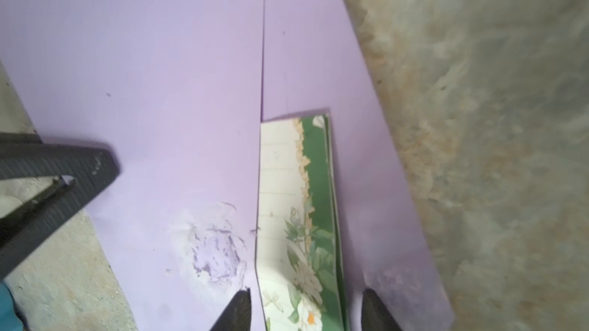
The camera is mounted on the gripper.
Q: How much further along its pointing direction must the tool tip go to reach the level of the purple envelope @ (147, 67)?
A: Around 0.05 meters
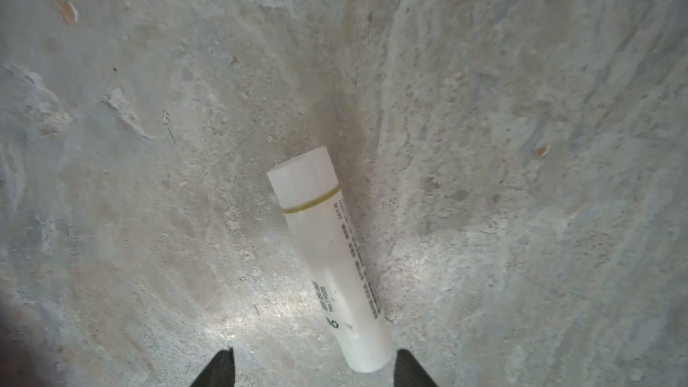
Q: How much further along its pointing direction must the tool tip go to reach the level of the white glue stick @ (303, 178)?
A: Around 0.03 meters
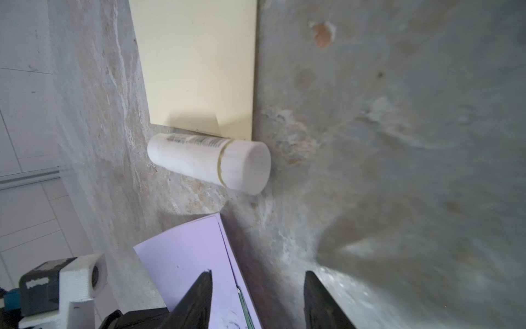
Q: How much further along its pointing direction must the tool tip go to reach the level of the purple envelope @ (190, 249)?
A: Around 0.06 meters
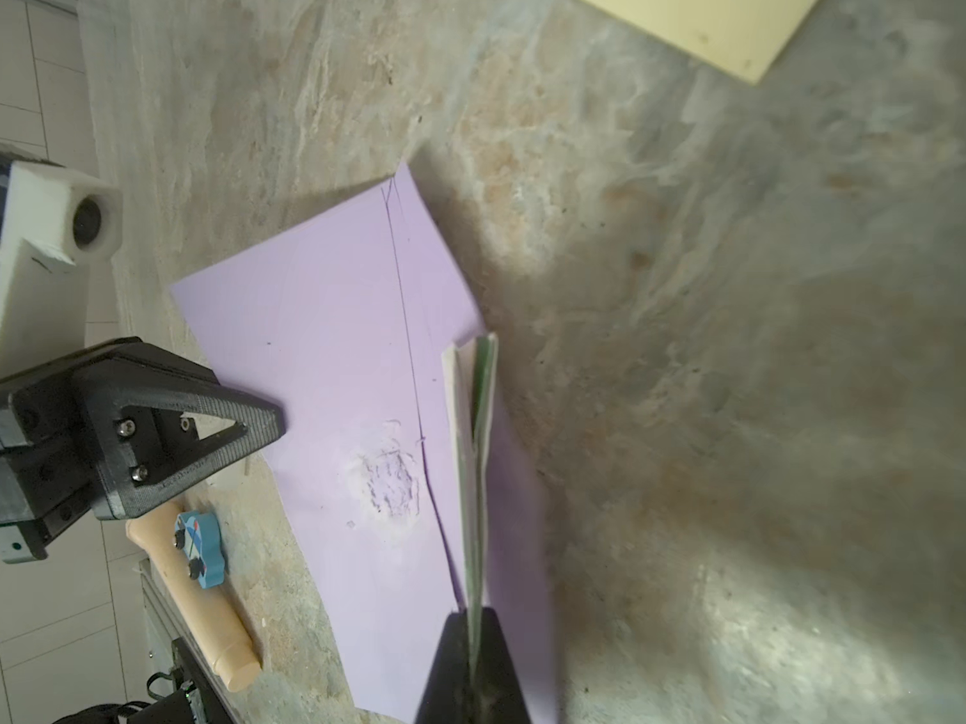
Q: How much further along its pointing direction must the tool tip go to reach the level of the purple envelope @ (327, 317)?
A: Around 0.12 meters
